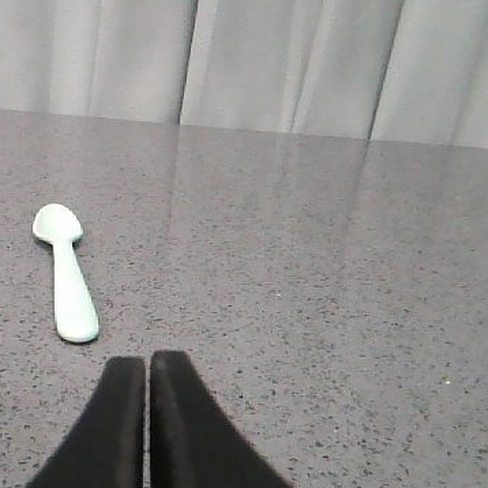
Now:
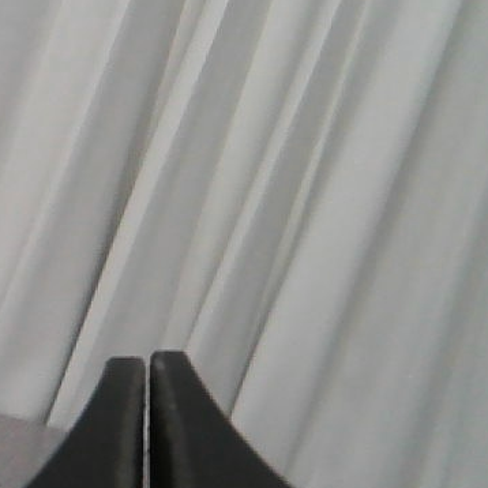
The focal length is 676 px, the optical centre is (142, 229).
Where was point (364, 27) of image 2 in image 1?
out of view
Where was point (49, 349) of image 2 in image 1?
[166, 41]
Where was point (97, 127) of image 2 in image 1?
out of view
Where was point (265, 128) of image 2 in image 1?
out of view
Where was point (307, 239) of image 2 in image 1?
out of view
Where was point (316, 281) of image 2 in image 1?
out of view
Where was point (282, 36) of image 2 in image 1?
out of view
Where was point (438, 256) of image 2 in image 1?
out of view
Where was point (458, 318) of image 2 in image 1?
out of view
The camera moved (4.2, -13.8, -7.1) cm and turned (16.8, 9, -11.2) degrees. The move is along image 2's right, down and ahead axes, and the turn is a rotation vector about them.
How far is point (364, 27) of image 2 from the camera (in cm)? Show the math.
Same point in image 1: out of view, so can't triangulate
Depth ≈ 86.2 cm
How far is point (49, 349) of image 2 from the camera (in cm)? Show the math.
Same point in image 1: (166, 41)
Lens distortion: small
Without the rotation = (166, 41) rotated by (-16.8, -9, 11.2) degrees = (76, 240)
Parallax in y = 240 − 349 = -109 px
Pixels from centre = 240 − 229 = 11 px
Depth = (focal length × move down − pixels from centre × move ahead) / parallax = (676 × (-13.8) − 11 × (-7.1)) / (-109) = (-9328.8 − (-78.1)) / (-109) = -9250.7 / (-109) = 84.9 cm
